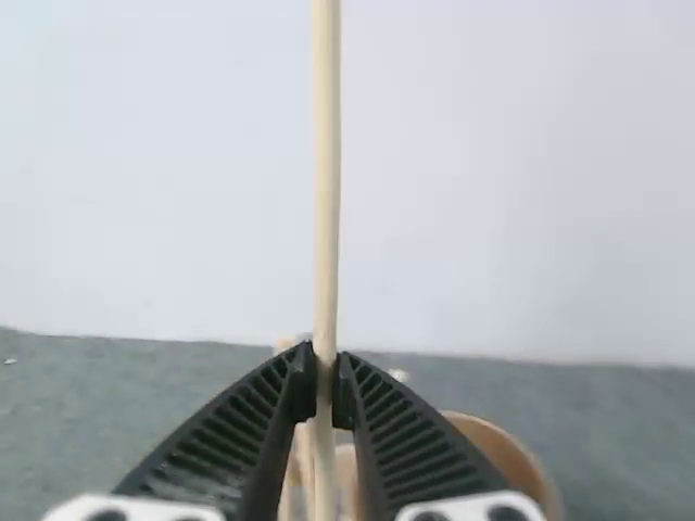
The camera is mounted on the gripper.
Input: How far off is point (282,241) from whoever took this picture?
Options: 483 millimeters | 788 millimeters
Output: 483 millimeters
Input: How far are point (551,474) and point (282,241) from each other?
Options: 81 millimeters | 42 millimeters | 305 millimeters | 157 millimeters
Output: 305 millimeters
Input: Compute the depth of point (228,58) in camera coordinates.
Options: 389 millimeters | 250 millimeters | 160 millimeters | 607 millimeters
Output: 389 millimeters
